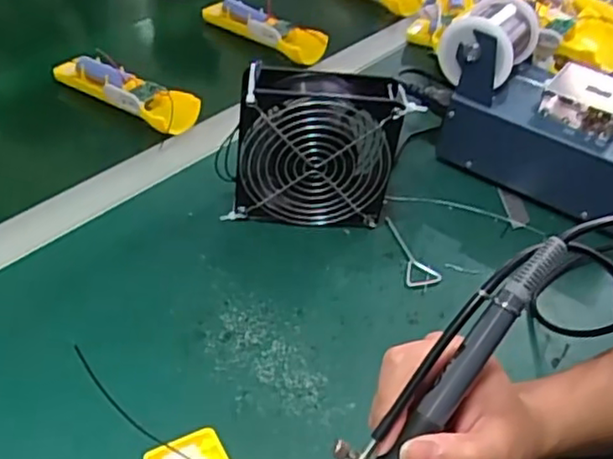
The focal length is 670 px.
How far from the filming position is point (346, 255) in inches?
20.94

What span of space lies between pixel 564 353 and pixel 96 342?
1.065 feet

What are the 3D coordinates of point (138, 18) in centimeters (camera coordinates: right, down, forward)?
(-26.9, -34.0, 106.8)

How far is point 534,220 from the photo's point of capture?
1.873 feet

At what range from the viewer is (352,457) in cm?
29.3

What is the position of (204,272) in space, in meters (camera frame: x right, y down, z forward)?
(-0.077, 0.032, 0.500)

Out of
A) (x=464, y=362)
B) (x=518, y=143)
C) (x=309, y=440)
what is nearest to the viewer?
(x=464, y=362)

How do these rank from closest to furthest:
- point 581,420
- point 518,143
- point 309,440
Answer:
point 581,420 < point 309,440 < point 518,143

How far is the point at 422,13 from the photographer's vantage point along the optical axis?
79.6cm

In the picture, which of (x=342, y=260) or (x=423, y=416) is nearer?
(x=423, y=416)

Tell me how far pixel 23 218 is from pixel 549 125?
0.429 metres

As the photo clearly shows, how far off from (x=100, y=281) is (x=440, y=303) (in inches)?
9.80

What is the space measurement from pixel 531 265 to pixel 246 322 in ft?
0.741

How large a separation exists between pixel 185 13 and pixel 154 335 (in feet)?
2.608

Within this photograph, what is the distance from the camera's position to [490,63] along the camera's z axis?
557mm

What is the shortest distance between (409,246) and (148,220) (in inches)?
8.27

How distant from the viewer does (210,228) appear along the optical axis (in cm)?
53.7

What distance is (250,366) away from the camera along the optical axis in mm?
444

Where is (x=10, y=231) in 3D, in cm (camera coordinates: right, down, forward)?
(-22.4, 0.2, 50.0)

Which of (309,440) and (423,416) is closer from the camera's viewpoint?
(423,416)

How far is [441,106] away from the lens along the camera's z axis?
616mm

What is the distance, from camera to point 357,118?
484mm

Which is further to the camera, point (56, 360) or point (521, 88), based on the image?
point (521, 88)
